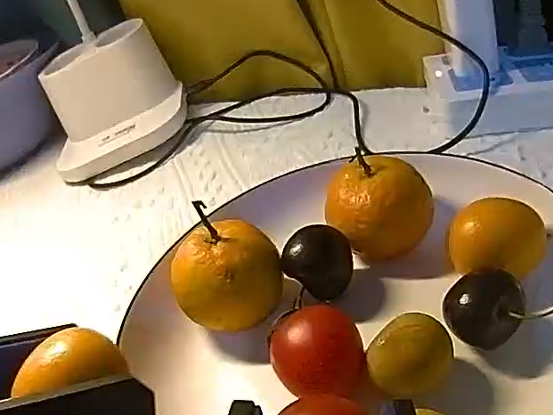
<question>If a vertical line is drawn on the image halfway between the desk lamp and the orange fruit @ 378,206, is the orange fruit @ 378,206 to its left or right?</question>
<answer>right</answer>
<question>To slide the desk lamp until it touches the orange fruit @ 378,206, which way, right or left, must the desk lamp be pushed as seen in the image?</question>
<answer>right</answer>
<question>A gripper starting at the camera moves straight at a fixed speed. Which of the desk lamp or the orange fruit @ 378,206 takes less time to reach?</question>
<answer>the orange fruit</answer>
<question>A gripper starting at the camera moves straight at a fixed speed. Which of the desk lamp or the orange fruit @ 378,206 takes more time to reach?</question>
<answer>the desk lamp</answer>
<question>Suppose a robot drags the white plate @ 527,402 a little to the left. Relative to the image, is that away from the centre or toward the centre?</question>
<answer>toward the centre</answer>
